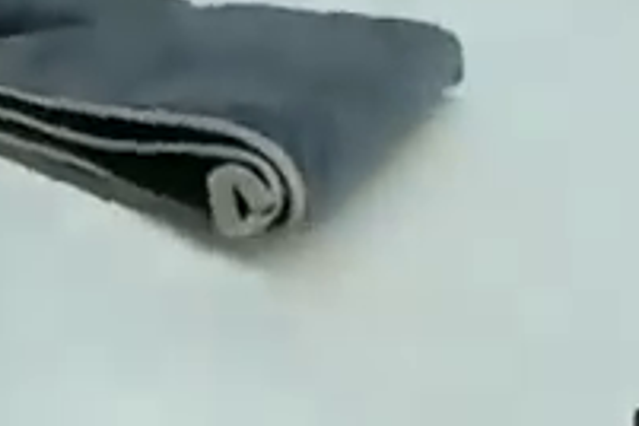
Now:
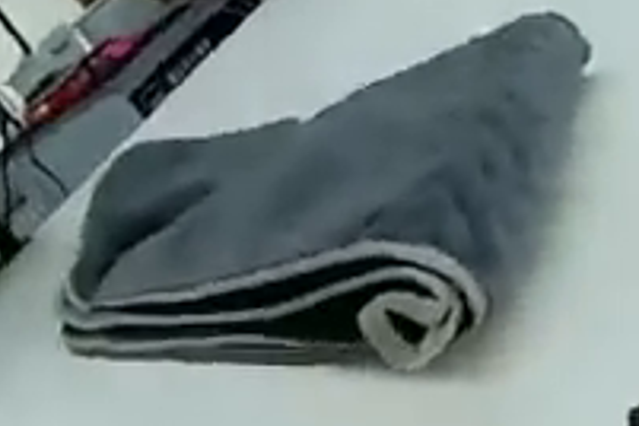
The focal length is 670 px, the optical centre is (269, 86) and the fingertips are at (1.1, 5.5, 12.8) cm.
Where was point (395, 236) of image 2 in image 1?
[257, 130]
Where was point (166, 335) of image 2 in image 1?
out of view
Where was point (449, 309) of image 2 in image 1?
[273, 206]
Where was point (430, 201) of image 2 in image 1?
[296, 118]
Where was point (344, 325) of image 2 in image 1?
[180, 182]
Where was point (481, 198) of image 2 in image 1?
[333, 135]
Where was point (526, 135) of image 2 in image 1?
[385, 108]
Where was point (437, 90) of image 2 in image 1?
[329, 39]
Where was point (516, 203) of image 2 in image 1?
[354, 152]
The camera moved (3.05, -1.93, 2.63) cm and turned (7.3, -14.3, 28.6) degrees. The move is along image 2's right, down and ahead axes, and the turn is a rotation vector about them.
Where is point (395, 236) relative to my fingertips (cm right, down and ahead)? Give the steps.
Same point in image 1: (257, 130)
Lens distortion: small
Corrected for the turn = (257, 130) rotated by (-7.3, 14.3, -28.6) degrees = (467, 174)
Shift in x = 467 - 395 = 72 px
Pixels from centre = 467 - 269 = 198 px
Depth = (focal length · move right - pixels from centre · move ahead) / shift = (670 · 3.05 - 198 · 2.63) / 72 = (2043.5 - 520.74) / 72 = 1522.76 / 72 = 21.1 cm
Right of the camera ≈ 4.1 cm
Down from the camera ≈ 4.9 cm
Offset = (right, down, depth) - fingertips = (4.1, 4.9, 21.1) - (1.1, 5.5, 12.8) = (3.0, -0.6, 8.3) cm
Would the fingertips close on that exact spot? no
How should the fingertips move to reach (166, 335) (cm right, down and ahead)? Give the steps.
Same point in image 1: out of view, so can't triangulate
Depth by eye ≈ 34.8 cm
Right of the camera ≈ -5.6 cm
Down from the camera ≈ 13.7 cm
Offset = (right, down, depth) - fingertips = (-5.6, 13.7, 34.8) - (1.1, 5.5, 12.8) = (-6.7, 8.2, 22.0) cm
Would the fingertips close on that exact spot? no
